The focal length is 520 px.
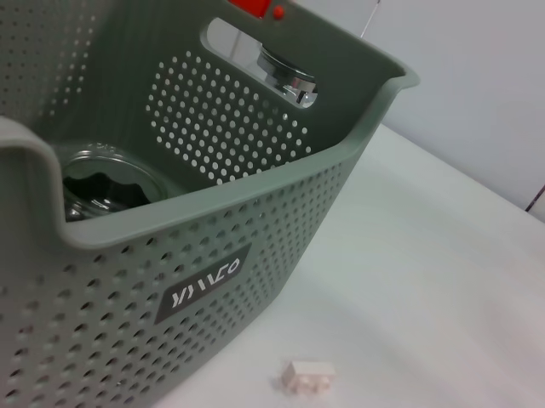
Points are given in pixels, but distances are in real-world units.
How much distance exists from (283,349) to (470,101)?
635mm

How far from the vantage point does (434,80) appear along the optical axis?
860 mm

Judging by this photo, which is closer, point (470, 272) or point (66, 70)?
point (66, 70)

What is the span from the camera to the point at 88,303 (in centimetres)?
16.8

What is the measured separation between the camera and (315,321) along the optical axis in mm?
395

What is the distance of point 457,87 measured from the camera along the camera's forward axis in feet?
2.769

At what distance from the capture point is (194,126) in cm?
43.9

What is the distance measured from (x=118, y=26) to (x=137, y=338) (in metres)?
0.297

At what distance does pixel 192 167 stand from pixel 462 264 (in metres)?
0.322

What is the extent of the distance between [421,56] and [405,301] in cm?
53.4

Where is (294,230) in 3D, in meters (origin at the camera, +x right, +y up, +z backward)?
(0.016, -0.013, -0.297)

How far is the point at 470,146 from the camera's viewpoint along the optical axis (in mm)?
856

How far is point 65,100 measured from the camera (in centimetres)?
42.9

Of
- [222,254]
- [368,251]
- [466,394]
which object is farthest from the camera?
[368,251]

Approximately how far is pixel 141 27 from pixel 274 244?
0.804ft

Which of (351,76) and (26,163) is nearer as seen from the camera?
(26,163)

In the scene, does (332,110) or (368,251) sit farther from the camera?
(368,251)

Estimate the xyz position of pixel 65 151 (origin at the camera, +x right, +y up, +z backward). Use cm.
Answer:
(-17.2, 4.8, -44.7)

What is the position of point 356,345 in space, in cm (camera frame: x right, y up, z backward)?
(6.7, -10.4, -39.1)

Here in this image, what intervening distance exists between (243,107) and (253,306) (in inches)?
6.60

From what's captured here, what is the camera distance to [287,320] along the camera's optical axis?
38.4 cm

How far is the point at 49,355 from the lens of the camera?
17.0 centimetres

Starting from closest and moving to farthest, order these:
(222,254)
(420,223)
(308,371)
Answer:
1. (222,254)
2. (308,371)
3. (420,223)
